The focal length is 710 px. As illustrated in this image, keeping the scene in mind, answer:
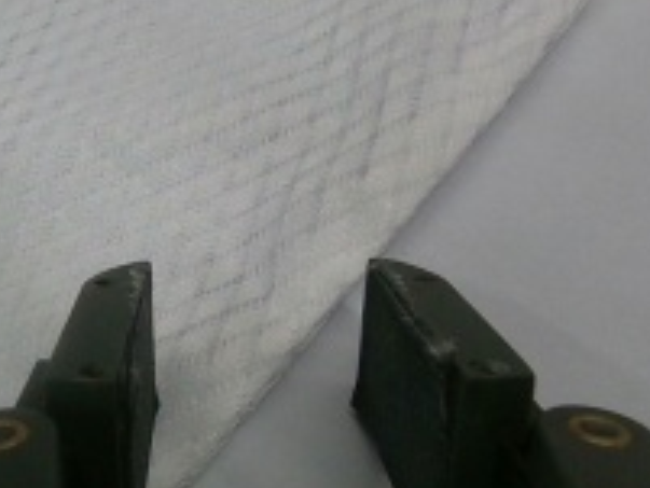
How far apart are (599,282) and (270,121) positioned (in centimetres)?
6.4

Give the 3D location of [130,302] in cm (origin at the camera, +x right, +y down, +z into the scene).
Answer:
(-2.4, 0.7, 8.3)

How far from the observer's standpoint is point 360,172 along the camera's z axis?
0.13 meters

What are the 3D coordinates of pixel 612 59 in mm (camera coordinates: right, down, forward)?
(53, -34, 144)

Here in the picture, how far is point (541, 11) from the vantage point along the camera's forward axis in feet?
0.48

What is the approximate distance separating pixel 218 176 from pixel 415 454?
0.07m

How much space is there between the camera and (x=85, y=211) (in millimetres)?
127

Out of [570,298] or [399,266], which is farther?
[570,298]

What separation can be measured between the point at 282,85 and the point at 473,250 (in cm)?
4.9

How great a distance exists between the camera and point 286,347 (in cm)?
11.5

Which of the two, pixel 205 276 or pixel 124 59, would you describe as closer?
pixel 205 276

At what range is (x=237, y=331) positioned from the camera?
0.380 feet

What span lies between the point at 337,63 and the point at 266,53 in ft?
0.05

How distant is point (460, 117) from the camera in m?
0.14

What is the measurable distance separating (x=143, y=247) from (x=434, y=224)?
5.1cm

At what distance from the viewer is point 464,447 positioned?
7.3 cm

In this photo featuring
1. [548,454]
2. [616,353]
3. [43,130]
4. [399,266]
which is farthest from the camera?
[43,130]

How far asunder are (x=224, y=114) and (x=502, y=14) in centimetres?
5.8

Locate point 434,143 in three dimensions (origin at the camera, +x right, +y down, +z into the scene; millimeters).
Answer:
(19, -18, 133)

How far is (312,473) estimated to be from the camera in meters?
0.11

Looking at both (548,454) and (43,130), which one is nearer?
(548,454)

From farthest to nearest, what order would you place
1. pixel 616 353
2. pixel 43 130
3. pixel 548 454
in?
1. pixel 43 130
2. pixel 616 353
3. pixel 548 454

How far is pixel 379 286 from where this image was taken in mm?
91
